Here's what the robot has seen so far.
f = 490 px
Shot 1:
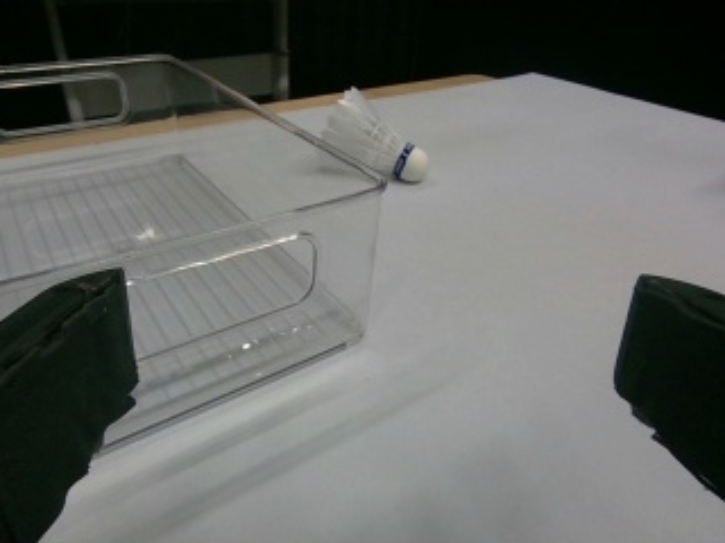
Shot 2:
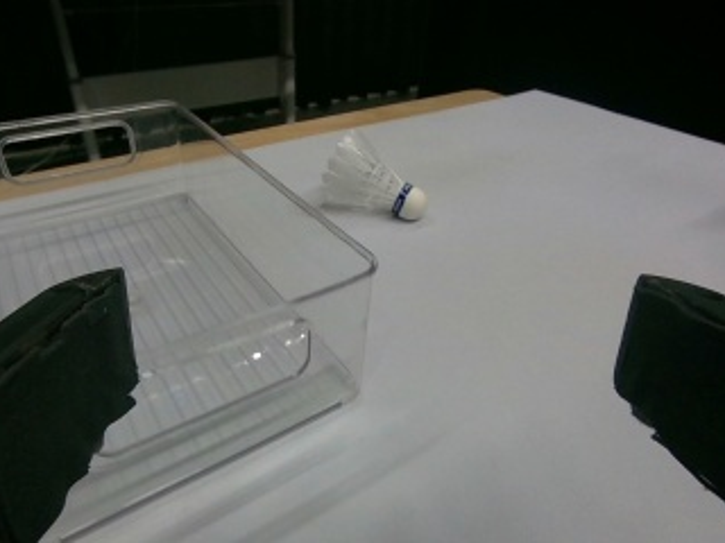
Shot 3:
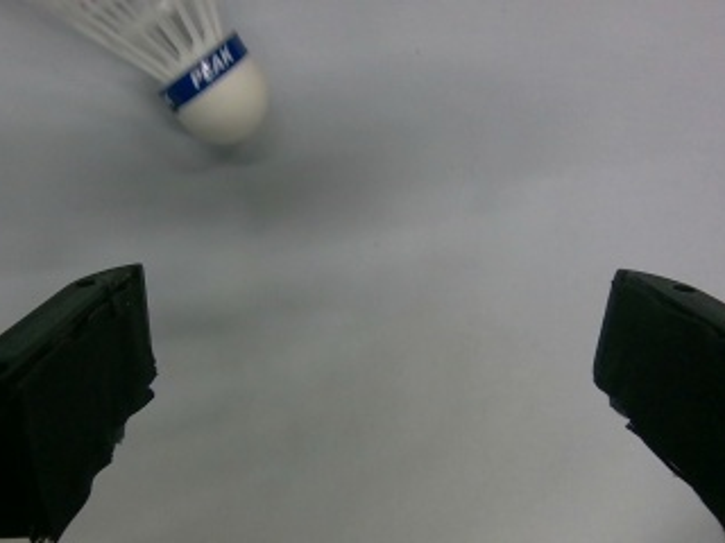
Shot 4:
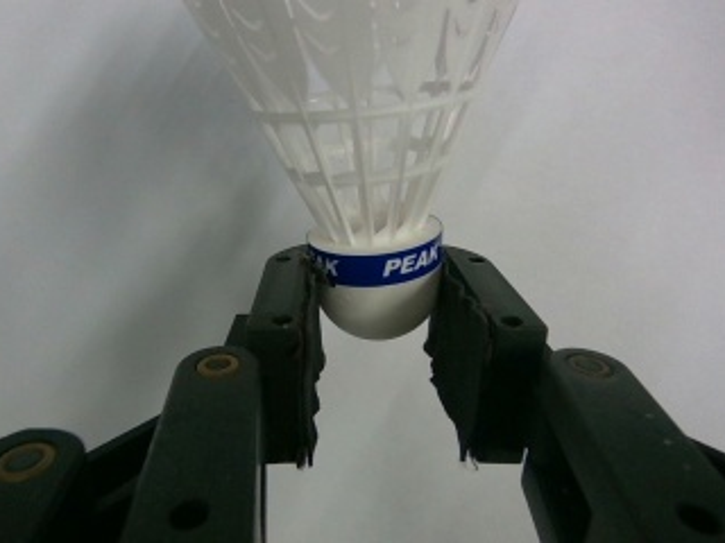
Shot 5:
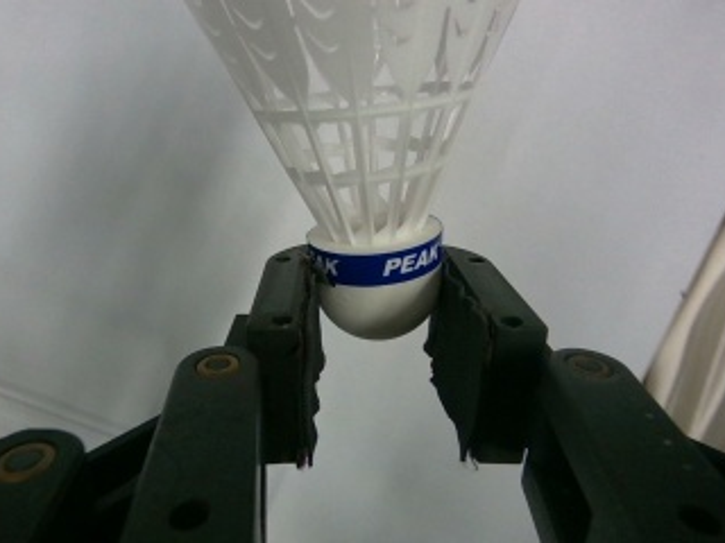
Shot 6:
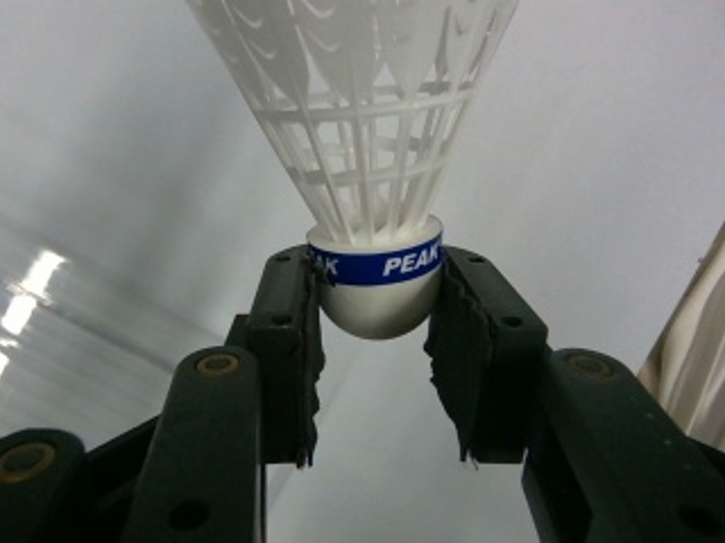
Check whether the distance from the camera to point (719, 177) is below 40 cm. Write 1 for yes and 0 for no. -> 1
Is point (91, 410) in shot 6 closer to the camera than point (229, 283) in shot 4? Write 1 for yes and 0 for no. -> 0
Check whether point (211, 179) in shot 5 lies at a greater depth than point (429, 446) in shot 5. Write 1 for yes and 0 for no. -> 0
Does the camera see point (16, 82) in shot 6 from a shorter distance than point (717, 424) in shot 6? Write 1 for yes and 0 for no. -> 1
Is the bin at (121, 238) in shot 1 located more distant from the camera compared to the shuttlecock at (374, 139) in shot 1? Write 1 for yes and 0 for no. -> 0
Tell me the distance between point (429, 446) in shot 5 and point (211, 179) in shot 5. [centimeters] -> 15.7 cm.
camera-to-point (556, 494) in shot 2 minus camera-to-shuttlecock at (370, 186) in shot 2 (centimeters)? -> -16.5 cm.
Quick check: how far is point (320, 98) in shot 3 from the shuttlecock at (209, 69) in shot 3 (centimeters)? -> 4.2 cm.
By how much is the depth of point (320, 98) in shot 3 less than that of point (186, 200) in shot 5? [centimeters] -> 5.0 cm.
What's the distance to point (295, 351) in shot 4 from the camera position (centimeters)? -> 7.3 cm.
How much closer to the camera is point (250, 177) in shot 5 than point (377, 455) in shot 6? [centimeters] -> 6.2 cm.
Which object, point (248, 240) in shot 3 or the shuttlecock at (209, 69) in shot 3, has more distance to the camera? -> Point (248, 240) in shot 3.
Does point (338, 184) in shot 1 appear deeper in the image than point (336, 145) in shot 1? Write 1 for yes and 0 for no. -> 0
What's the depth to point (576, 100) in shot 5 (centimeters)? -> 22.5 cm.
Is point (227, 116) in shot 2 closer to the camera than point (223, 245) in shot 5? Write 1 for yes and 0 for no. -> 0
